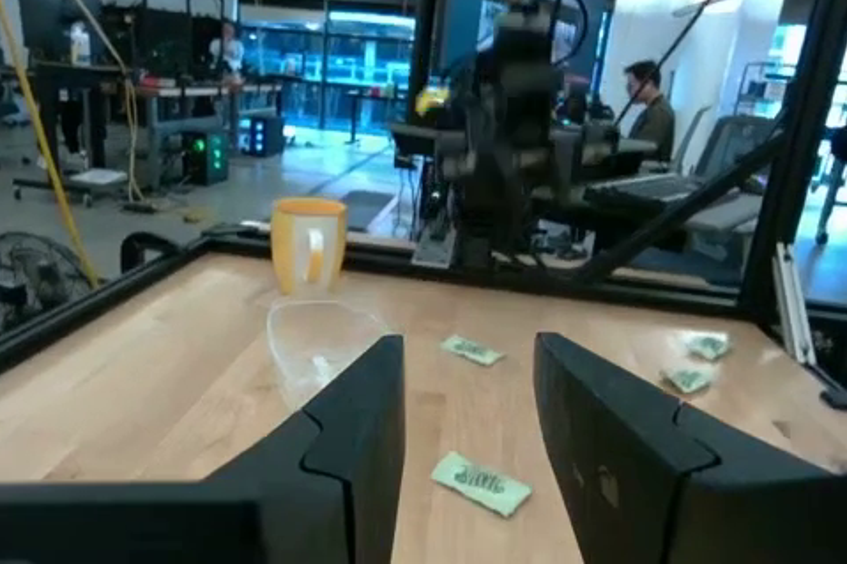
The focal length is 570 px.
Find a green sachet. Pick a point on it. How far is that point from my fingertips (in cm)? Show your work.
Where the fingertips would meet: pixel (466, 351), depth ≈ 11.0 cm
Green sachet: pixel (492, 490), depth ≈ 36.7 cm
Ahead = object depth - fingertip depth = 36.7 - 11.0 = 25.7 cm
Right of the fingertips ≈ 4.1 cm
Down from the fingertips ≈ 13.5 cm
Total distance = √(ahead² + right² + down²) = √(25.7² + 4.1² + 13.5²) = 29.3 cm
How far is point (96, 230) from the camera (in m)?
3.23
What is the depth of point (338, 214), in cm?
62.8
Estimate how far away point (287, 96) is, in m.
4.83
